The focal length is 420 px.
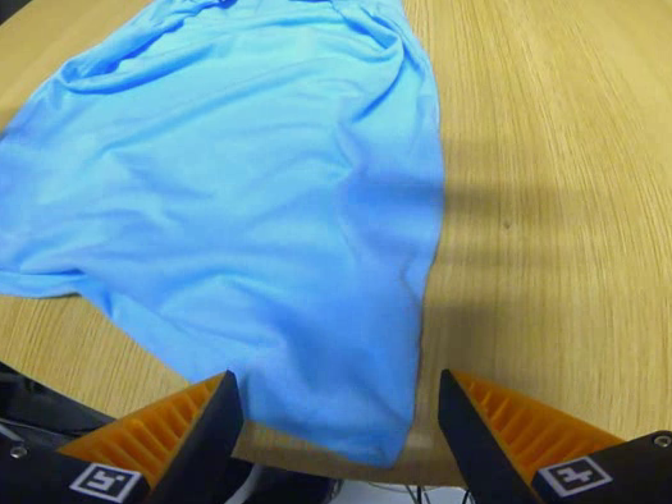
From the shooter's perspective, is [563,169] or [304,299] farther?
[563,169]

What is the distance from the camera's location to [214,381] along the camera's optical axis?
0.450ft

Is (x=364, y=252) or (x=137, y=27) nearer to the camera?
(x=364, y=252)

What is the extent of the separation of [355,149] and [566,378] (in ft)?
0.520

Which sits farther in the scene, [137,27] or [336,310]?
[137,27]

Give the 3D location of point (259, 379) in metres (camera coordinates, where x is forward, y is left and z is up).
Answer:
(0.152, 0.029, -0.057)

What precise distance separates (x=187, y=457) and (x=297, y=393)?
62 mm

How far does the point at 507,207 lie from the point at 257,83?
170mm

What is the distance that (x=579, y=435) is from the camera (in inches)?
3.52

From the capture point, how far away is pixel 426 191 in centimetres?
18.8

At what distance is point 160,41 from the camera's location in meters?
0.270

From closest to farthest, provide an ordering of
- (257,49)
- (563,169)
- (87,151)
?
1. (563,169)
2. (87,151)
3. (257,49)

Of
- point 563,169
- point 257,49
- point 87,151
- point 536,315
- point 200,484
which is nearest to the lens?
point 200,484

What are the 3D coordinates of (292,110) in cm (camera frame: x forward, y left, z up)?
(22.2, 2.5, 9.2)

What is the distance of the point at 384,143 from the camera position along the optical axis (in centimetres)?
20.2

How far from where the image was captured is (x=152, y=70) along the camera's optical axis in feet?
0.810

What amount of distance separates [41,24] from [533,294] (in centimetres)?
66.8

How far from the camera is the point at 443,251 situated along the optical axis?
17.7 centimetres

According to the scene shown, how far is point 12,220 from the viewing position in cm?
19.9

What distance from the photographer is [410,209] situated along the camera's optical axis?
184 mm

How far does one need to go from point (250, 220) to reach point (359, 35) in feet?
0.599

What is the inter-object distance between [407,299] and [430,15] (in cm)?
25.9

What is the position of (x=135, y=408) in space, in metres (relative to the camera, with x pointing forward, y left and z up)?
(0.151, 0.086, -0.080)
